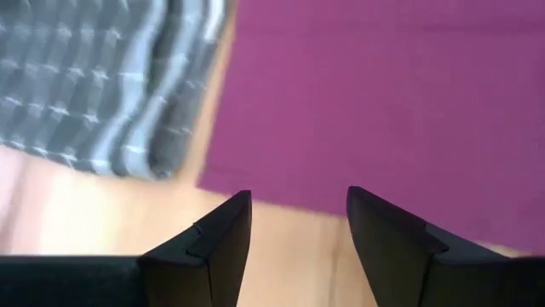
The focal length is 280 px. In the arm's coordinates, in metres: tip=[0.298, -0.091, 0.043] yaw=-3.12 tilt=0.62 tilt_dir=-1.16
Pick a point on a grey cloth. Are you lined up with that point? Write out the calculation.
Grey cloth: at (106, 59)
Where the gripper would land if lowered straight down: (317, 208)
Gap right in the picture ~ -0.160 m
Gap up in the picture ~ 0.117 m
Picture right, in the arm's axes = (cos(yaw), sin(yaw)) = (cos(-3.12), sin(-3.12)) = (-1.000, -0.022)
Picture up, in the arm's axes = (-sin(yaw), cos(yaw)) = (0.022, -1.000)
Move = gap right * picture right + gap up * picture up = -0.160 * (-1.000, -0.022) + 0.117 * (0.022, -1.000) = (0.163, -0.113) m
Target = tip + move = (0.298, -0.091) + (0.163, -0.113) = (0.461, -0.204) m
Length of the move = sqrt(0.163**2 + (-0.113)**2) = 0.198 m
Lined up (within 0.02 m)? 0.198 >= 0.02, so no
